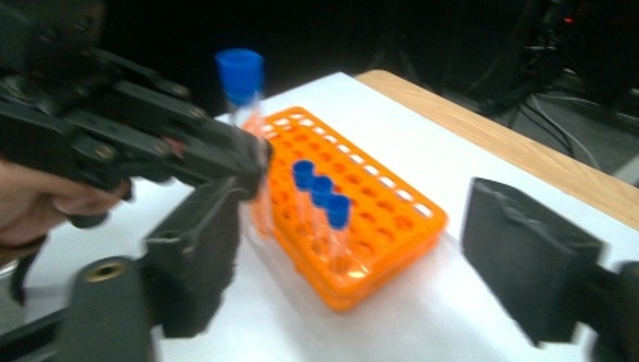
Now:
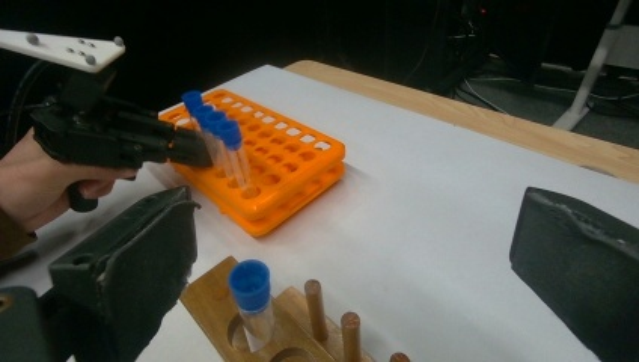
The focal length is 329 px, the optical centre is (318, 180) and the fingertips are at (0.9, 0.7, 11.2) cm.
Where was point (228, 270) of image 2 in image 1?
out of view
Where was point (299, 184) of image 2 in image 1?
[394, 261]
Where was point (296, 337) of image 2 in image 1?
out of view
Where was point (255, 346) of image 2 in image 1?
out of view
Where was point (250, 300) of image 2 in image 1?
out of view
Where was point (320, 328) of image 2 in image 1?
out of view
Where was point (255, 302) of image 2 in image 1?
out of view
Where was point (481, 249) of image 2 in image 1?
out of view
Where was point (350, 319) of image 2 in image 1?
out of view
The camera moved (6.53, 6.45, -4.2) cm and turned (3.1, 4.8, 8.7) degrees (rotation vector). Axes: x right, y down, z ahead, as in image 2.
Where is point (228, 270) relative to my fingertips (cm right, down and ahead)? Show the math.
Same point in image 1: out of view, so can't triangulate
Estimated depth ≈ 18.2 cm
Right of the camera = (x - centre x) * depth / focal length = (228 - 318) * 18.2 / 329 = -5.0 cm
Down from the camera = (y - centre y) * depth / focal length = (270 - 180) * 18.2 / 329 = 5.0 cm
From the fingertips = (right, down, depth) - fingertips = (-5.0, 5.0, 18.2) - (0.9, 0.7, 11.2) = (-5.9, 4.3, 7.0) cm
Between the fingers? no
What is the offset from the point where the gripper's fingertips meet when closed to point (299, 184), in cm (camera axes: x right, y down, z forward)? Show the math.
Same point in image 1: (394, 261)
Lens distortion: small
With the camera's turn undone = (394, 261) rotated by (-3.1, -4.8, -8.7) degrees = (379, 268)
Shift in y = 268 - 184 = 84 px
Pixels from centre = 268 - 180 = 88 px
Depth = (focal length * move down - pixels from centre * move ahead) / shift = (329 * 6.45 - 88 * (-4.2)) / 84 = (2122.05 - (-369.6)) / 84 = 2491.65 / 84 = 29.7 cm
Right of the camera = (x - centre x) * depth / focal length = (299 - 318) * 29.7 / 329 = -1.7 cm
Down from the camera = (y - centre y) * depth / focal length = (184 - 180) * 29.7 / 329 = 0.4 cm
From the fingertips = (right, down, depth) - fingertips = (-1.7, 0.4, 29.7) - (0.9, 0.7, 11.2) = (-2.6, -0.3, 18.5) cm
Between the fingers? no
